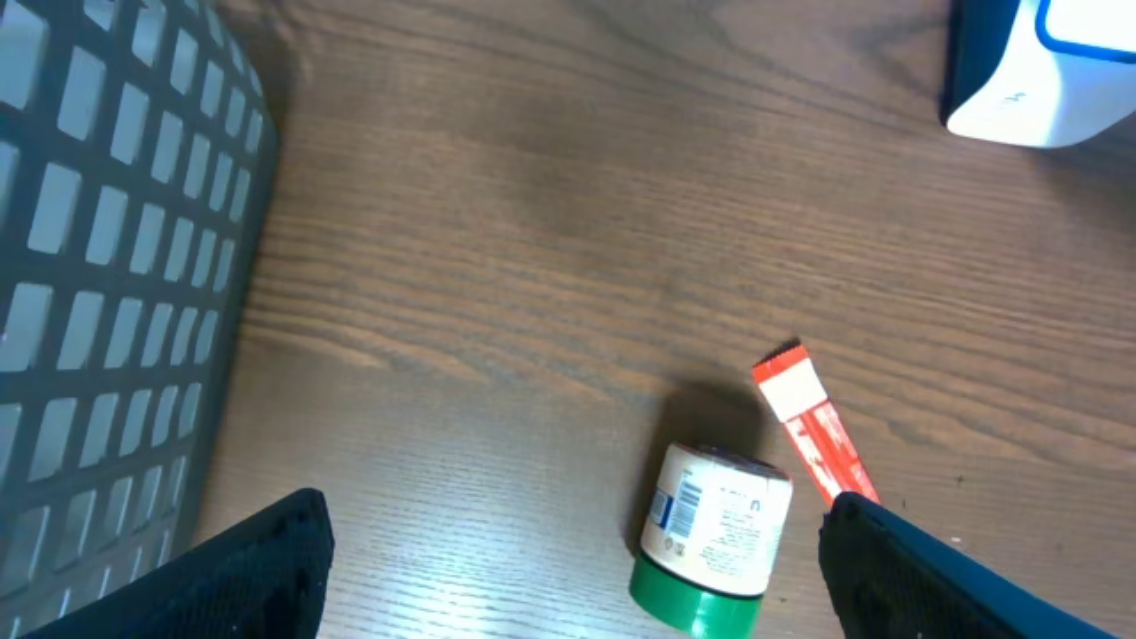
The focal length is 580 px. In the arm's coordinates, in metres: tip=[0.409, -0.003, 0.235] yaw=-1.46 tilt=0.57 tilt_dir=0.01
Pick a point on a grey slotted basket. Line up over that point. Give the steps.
Grey slotted basket: pixel (139, 135)
Where the gripper would land: (541, 422)
Offset right in the picture ≈ -0.147 m
Offset up in the picture ≈ 0.108 m
Picture right, in the arm's axes = (cos(yaw), sin(yaw)) = (cos(-1.46), sin(-1.46)) = (0.111, -0.994)
Picture up, in the arm's axes = (-sin(yaw), cos(yaw)) = (0.994, 0.111)
Move = offset right * picture right + offset up * picture up = -0.147 * (0.111, -0.994) + 0.108 * (0.994, 0.111) = (0.091, 0.158) m
Target = tip + move = (0.409, -0.003) + (0.091, 0.158) = (0.500, 0.155) m
Distance to move = sqrt(0.091^2 + 0.158^2) = 0.182 m
Lined up already (within 0.02 m)? 0.182 >= 0.02, so no
